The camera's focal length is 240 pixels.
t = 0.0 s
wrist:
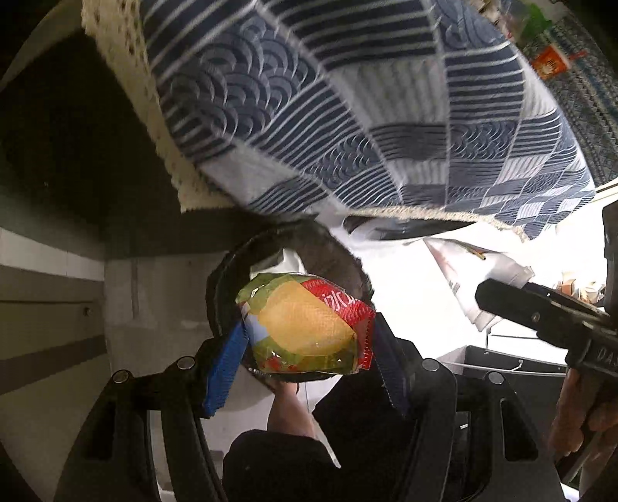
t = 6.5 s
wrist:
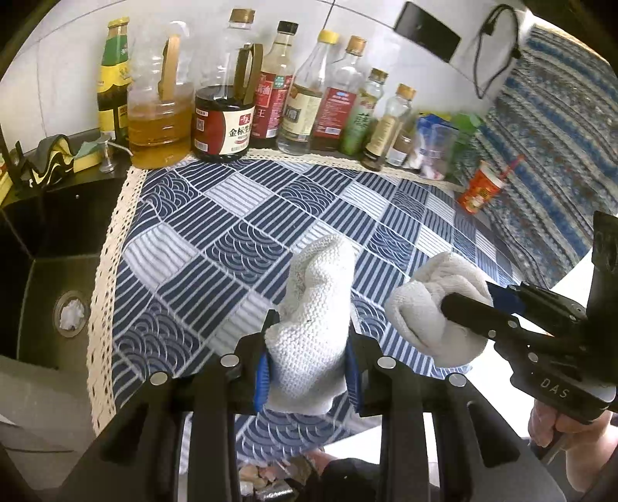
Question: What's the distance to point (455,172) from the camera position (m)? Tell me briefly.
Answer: Somewhere near 0.627 m.

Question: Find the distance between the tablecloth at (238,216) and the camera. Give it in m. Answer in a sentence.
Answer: The depth is 0.299 m.

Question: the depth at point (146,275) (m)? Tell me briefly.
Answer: Approximately 0.213 m.

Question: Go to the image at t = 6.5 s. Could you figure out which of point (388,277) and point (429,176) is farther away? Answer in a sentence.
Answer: My answer is point (429,176).

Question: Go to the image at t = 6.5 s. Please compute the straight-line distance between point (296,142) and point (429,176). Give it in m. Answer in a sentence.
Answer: That's roughly 0.363 m.

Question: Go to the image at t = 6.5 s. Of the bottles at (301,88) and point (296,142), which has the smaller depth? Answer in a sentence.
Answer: The bottles at (301,88) are in front.

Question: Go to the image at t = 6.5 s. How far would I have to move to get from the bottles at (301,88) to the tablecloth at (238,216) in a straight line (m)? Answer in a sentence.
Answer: That's roughly 0.236 m.

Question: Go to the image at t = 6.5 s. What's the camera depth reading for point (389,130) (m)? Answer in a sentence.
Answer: That's 0.398 m.

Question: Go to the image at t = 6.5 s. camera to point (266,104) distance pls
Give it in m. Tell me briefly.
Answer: Looks like 0.337 m.

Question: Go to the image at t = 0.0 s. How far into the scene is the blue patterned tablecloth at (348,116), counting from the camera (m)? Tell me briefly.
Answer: Roughly 0.162 m from the viewpoint.

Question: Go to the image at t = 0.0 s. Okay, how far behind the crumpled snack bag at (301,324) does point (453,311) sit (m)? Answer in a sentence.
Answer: Point (453,311) sits 0.972 m further back.

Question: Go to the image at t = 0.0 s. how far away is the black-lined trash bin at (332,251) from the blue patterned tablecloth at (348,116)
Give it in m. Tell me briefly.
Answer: About 0.255 m.

